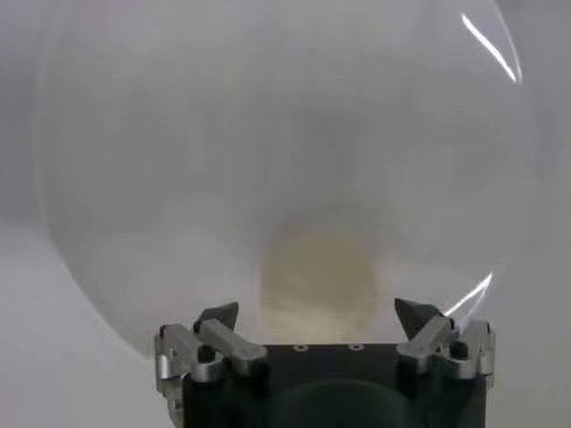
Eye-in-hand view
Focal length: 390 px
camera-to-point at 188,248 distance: 0.237 m
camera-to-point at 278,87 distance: 0.236 m
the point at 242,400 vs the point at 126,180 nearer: the point at 242,400
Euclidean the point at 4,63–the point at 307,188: 0.181 m
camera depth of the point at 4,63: 0.214 m
